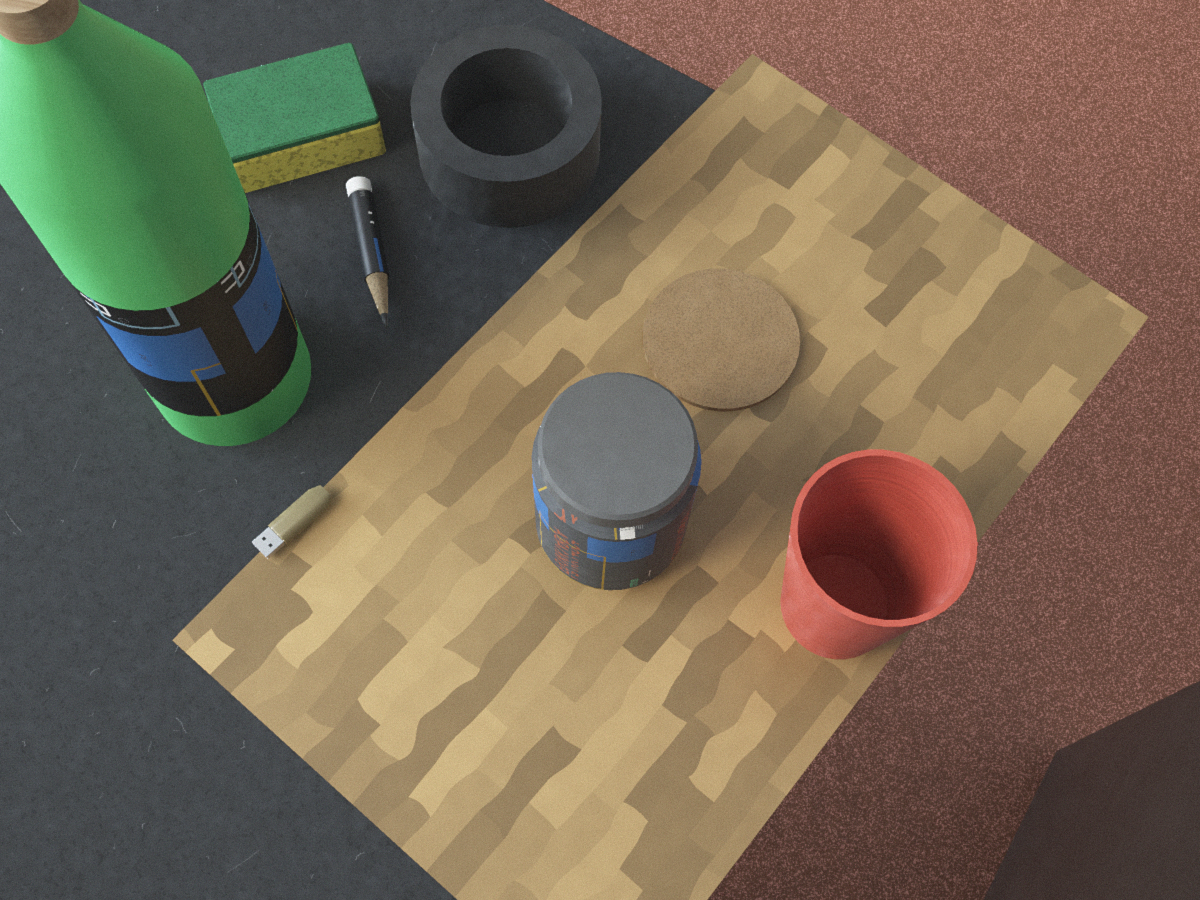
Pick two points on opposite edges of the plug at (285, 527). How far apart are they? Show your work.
Real size ≈ 4.6 cm
Opposite edges: (260, 550), (326, 491)
Apparent size = √((326 - 260)² + (550 - 491)²) = 89 px
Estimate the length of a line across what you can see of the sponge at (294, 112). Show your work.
Real size ≈ 6.7 cm
Opposite edges: (280, 61), (311, 173)
Apparent size = √((311 - 280)² + (173 - 61)²) = 116 px
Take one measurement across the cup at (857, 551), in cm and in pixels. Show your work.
Real size ≈ 9.9 cm
Opposite edges: (781, 592), (961, 497)
Apparent size = √((961 - 781)² + (592 - 497)²) = 204 px
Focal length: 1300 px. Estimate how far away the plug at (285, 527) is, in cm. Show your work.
Distance from the camera = focal length · real size / apparent size = 1300 · 4.6 / 89 = 67.2 cm
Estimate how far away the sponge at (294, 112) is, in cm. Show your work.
Distance from the camera = focal length · real size / apparent size = 1300 · 6.7 / 116 = 75.1 cm
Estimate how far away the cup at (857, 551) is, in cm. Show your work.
Distance from the camera = focal length · real size / apparent size = 1300 · 9.9 / 204 = 63.1 cm
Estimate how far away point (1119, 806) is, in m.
1.135
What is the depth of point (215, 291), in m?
0.585
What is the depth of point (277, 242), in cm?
76.9
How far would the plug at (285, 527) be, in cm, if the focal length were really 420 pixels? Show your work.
Distance from the camera = focal length · real size / apparent size = 420 · 4.6 / 89 = 21.7 cm
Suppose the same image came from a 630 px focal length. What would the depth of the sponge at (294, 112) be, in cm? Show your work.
Distance from the camera = focal length · real size / apparent size = 630 · 6.7 / 116 = 36.4 cm
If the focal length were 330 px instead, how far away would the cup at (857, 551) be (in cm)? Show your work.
Distance from the camera = focal length · real size / apparent size = 330 · 9.9 / 204 = 16.0 cm
